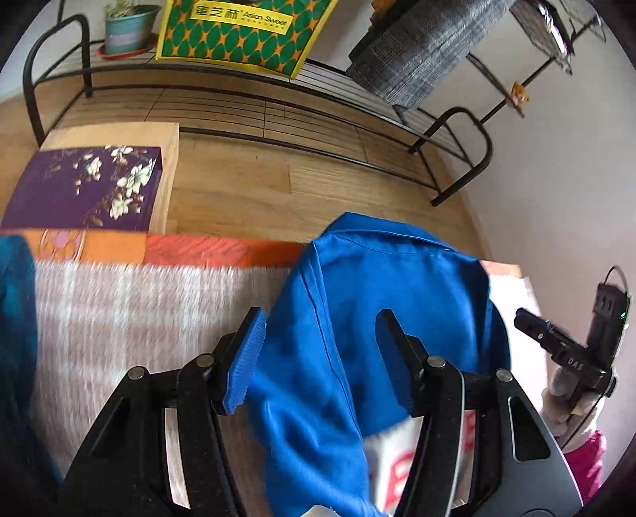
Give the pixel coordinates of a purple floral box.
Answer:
[83,186]

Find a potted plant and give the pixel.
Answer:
(127, 28)

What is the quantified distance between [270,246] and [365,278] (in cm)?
7.6

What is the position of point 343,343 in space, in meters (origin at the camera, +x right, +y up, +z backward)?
(0.018, -0.063, -0.160)

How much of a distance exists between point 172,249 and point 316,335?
0.356 feet

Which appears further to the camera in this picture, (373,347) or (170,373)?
(373,347)

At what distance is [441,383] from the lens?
61 mm

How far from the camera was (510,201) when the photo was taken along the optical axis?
0.873 m

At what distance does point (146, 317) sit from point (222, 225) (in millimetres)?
433

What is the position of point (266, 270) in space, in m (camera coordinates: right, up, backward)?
(-0.035, -0.012, -0.166)

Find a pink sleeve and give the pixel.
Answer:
[584,457]

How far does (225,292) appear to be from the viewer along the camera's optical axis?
0.478 ft

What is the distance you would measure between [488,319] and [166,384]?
0.284 m

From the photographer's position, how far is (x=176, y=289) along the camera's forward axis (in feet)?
0.433

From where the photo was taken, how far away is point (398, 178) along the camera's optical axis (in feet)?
2.872

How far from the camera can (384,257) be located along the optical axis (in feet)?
0.671

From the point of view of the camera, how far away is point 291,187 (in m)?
0.639

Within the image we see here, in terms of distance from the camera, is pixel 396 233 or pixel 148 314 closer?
pixel 148 314

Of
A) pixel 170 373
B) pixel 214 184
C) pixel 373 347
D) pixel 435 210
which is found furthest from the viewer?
pixel 435 210

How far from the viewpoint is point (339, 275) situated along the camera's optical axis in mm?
181
